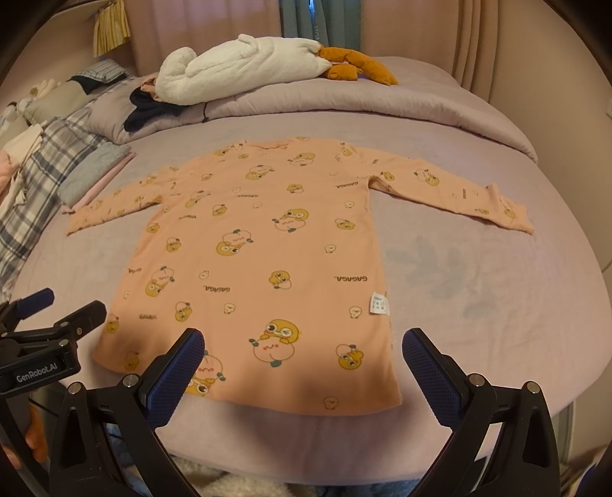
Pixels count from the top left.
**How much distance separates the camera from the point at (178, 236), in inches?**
Estimated at 9.6 inches.

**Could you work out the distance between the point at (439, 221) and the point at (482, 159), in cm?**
My estimate is 29.3 centimeters.

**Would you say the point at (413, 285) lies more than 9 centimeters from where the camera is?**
Yes

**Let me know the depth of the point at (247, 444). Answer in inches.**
The point at (247, 444) sits about 4.9 inches away.

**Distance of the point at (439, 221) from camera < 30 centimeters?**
Yes

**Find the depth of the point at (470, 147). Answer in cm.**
It's 37.6 centimeters away.

